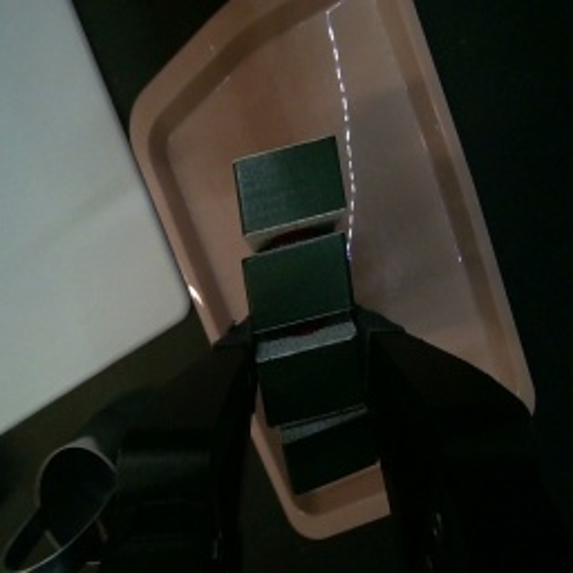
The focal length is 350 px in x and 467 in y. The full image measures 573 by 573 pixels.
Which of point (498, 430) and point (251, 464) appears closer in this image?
point (498, 430)

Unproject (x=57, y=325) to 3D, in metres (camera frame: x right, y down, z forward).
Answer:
(-0.144, 0.018, 0.215)

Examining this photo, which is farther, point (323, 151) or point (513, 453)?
point (323, 151)

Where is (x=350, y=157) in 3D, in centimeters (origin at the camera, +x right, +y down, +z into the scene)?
(3.4, -5.3, 19.1)

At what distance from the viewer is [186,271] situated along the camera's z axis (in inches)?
7.84

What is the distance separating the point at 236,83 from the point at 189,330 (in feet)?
0.359

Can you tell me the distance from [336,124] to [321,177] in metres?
0.089

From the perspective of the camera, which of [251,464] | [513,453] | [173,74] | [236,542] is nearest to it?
[513,453]

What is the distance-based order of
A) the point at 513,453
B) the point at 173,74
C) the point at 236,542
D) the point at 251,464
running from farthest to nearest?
the point at 251,464 > the point at 173,74 > the point at 236,542 > the point at 513,453

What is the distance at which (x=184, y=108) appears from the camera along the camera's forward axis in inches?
7.55

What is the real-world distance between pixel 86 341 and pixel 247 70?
15.5 cm

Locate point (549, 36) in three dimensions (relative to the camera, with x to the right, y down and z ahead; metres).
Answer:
(0.133, -0.096, 0.177)

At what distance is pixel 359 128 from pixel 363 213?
3.4cm

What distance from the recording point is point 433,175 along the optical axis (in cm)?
19.0

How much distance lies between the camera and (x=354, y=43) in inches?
7.21

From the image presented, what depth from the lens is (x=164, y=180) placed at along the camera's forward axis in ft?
0.638

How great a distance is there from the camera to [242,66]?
0.617 ft

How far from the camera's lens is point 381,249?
0.647 feet

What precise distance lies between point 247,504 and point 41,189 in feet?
0.628

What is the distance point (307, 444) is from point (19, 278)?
202 mm

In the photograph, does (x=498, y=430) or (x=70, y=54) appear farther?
(x=70, y=54)

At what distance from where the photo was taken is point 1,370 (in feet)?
0.727

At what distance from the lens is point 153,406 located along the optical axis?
3.22 inches
